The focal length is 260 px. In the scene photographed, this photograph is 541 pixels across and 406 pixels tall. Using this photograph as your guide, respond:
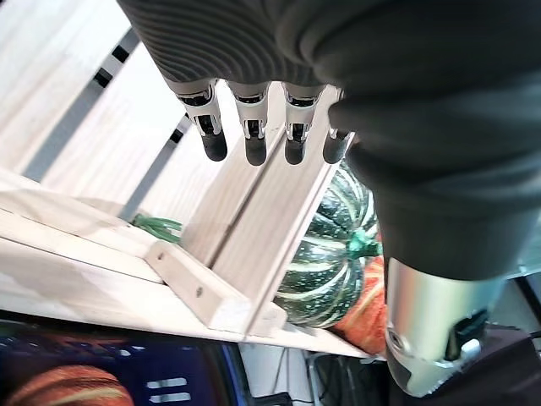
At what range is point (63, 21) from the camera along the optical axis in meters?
0.18

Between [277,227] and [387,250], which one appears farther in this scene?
[277,227]

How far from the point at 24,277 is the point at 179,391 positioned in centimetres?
24.3

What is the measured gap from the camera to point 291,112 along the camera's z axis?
0.433 feet

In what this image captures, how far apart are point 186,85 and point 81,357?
29.7cm

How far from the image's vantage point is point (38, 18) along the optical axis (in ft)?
0.57

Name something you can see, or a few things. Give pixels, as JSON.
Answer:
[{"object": "green striped pumpkin", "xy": [334, 255]}]

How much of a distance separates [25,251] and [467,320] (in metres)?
0.18

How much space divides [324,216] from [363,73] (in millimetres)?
203

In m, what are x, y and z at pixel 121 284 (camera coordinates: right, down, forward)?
(-0.092, 0.040, 0.160)

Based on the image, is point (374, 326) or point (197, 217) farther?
point (374, 326)

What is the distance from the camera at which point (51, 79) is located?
18.7 cm

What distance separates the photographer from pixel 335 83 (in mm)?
58

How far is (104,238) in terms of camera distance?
0.712 ft

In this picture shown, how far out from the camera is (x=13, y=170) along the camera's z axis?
0.18 meters

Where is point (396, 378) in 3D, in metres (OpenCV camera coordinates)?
(0.032, 0.042, 0.070)

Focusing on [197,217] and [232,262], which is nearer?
[232,262]

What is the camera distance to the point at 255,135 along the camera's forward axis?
0.15 metres
